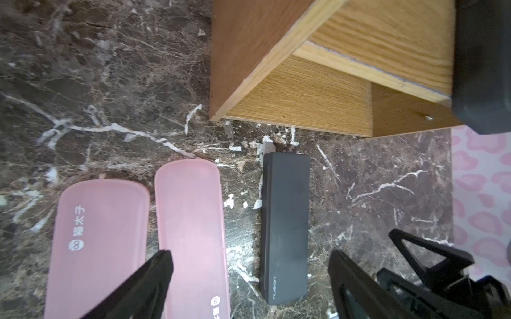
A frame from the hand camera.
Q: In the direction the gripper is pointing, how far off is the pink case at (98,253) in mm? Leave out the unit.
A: 52
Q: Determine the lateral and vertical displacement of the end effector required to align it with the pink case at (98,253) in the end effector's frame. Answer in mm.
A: left 145, then down 65
